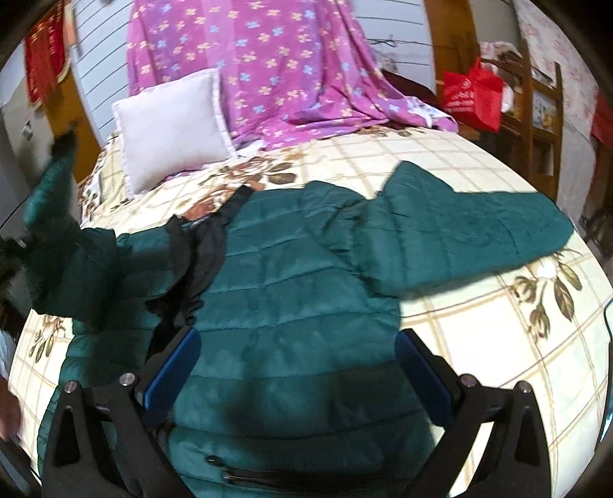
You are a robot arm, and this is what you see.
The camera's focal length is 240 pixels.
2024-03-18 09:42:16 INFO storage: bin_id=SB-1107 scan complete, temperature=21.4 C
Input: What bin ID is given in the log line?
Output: SB-1107
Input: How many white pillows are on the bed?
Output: Just one
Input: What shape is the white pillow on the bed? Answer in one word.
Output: Square
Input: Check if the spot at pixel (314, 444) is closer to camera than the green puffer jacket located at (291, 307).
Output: yes
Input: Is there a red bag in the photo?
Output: Yes, there is.
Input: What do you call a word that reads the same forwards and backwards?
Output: A word that reads the same in both directions is called a palindrome.
